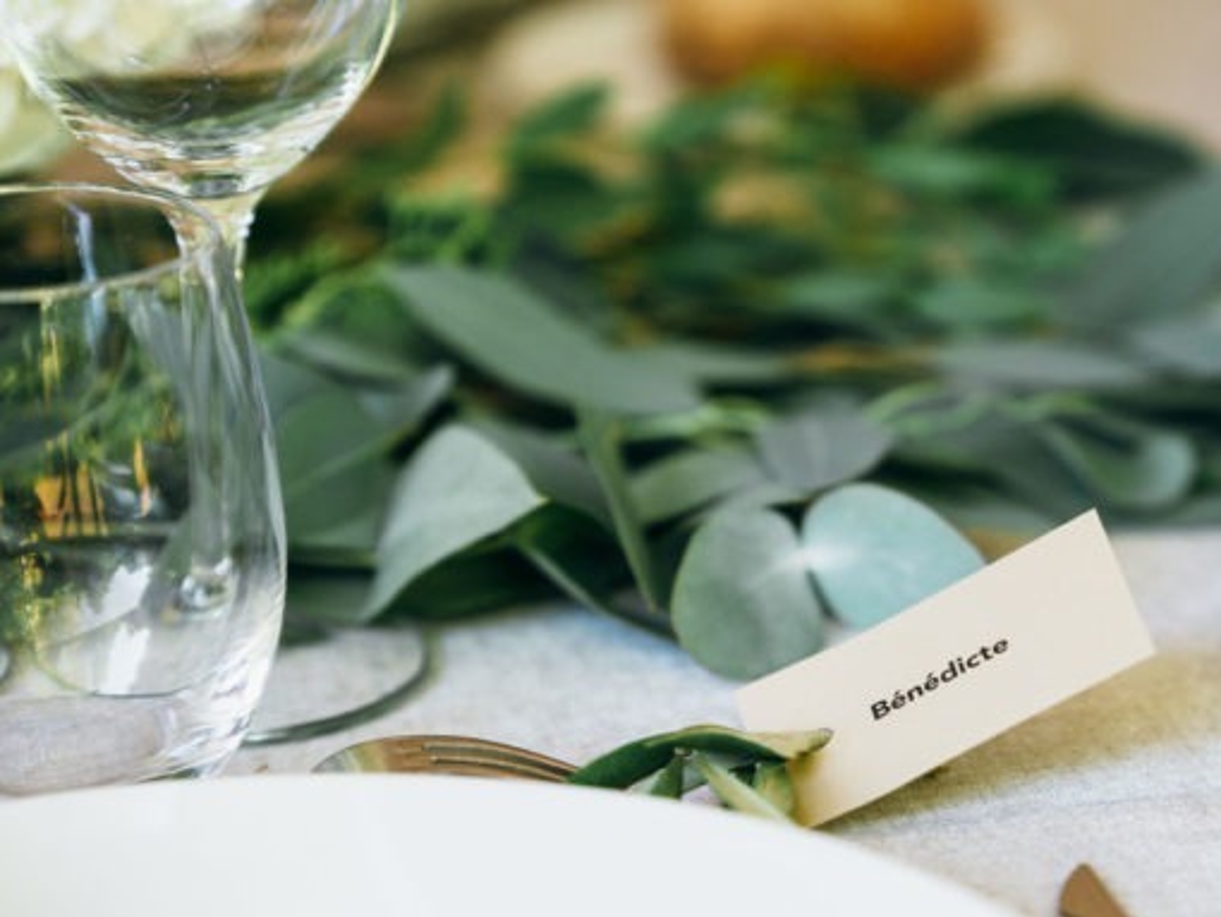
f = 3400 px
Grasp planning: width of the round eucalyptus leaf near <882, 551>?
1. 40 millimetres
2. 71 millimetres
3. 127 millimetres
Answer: 1
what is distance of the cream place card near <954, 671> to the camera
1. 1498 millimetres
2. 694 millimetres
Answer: 2
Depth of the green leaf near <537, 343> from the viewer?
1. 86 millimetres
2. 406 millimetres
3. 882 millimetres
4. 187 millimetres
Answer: 3
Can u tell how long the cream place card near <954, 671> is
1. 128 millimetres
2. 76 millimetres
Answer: 2
